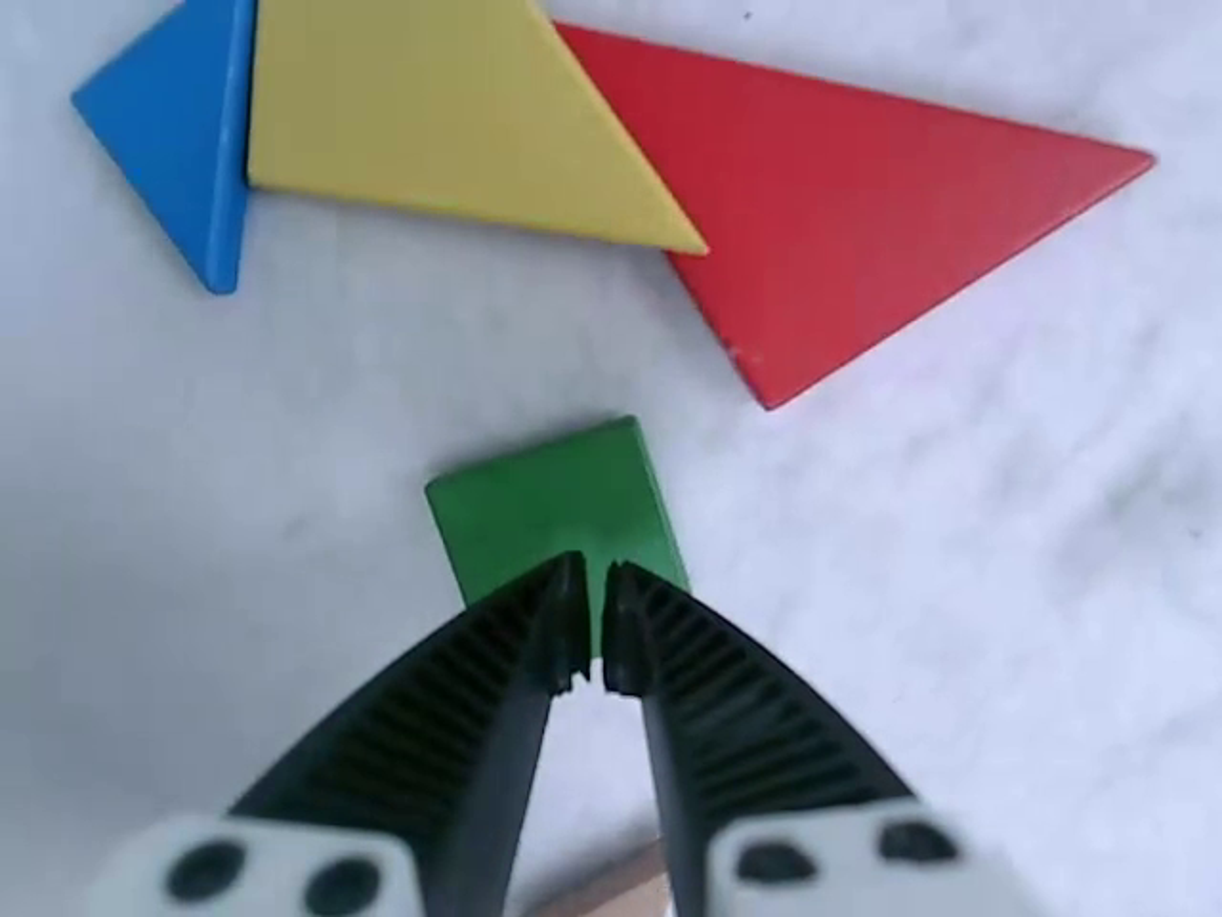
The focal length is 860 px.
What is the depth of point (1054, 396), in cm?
14.0
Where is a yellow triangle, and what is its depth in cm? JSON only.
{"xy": [430, 113], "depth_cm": 12.2}
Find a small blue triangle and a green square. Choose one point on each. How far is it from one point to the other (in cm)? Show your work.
Small blue triangle: pixel (184, 132), depth ≈ 12.4 cm
Green square: pixel (554, 509), depth ≈ 13.6 cm
Difference in the image plane ≈ 7.5 cm
Depth difference = 13.6 - 12.4 = 1.2 cm
Straight-line distance = sqrt(difference in the image plane^2 + depth difference^2) = sqrt(7.5^2 + 1.2^2) = 7.6 cm
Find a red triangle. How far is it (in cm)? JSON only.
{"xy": [860, 203], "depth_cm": 12.7}
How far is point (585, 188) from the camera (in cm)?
12.3
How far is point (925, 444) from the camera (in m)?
0.14
